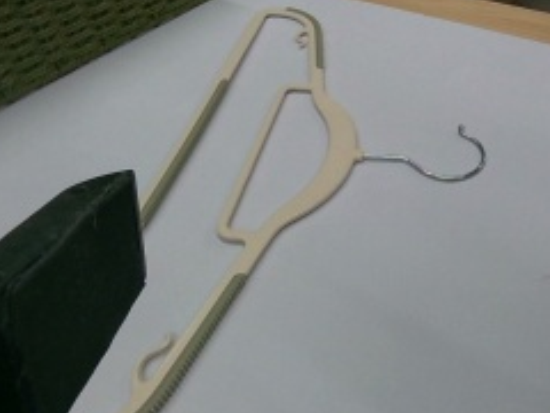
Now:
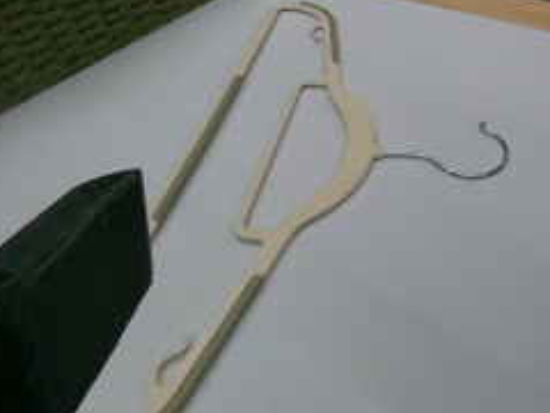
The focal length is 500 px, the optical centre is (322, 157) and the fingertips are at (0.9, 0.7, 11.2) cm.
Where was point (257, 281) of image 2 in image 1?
[239, 279]
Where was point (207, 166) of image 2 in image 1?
[192, 168]
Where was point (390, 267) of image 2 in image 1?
[370, 266]
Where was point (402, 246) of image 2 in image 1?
[381, 246]
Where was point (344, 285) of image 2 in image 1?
[325, 284]
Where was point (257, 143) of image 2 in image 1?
[242, 146]
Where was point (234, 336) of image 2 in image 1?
[216, 333]
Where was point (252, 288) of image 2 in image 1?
[234, 286]
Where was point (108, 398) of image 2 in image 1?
[91, 394]
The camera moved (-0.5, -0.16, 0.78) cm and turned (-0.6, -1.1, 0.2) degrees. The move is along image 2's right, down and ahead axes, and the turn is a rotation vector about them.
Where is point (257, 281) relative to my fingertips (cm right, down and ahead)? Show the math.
Same point in image 1: (239, 279)
Lens distortion: small
With the camera's turn undone = (239, 279) rotated by (0.6, 1.1, -0.2) degrees = (249, 273)
Shift in x = 249 − 257 = -8 px, too small to triangulate
Estimated depth ≈ 25.0 cm
Right of the camera = (x − centre x) × depth ÷ focal length = (257 − 322) × 25.0 ÷ 500 = -3.2 cm
Down from the camera = (y − centre y) × depth ÷ focal length = (281 − 157) × 25.0 ÷ 500 = 6.2 cm
Offset = (right, down, depth) − fingertips = (-3.2, 6.2, 25.0) − (0.9, 0.7, 11.2) = (-4.1, 5.5, 13.8) cm
Between the fingers? no
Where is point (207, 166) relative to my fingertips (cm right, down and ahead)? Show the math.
Same point in image 1: (192, 168)
Lens distortion: small
With the camera's turn undone = (192, 168) rotated by (0.6, 1.1, -0.2) degrees = (202, 163)
Shift in x = 202 − 207 = -5 px, too small to triangulate
Estimated depth ≈ 32.5 cm
Right of the camera = (x − centre x) × depth ÷ focal length = (207 − 322) × 32.5 ÷ 500 = -7.5 cm
Down from the camera = (y − centre y) × depth ÷ focal length = (166 − 157) × 32.5 ÷ 500 = 0.6 cm
Offset = (right, down, depth) − fingertips = (-7.5, 0.6, 32.5) − (0.9, 0.7, 11.2) = (-8.4, -0.1, 21.3) cm
Between the fingers? no
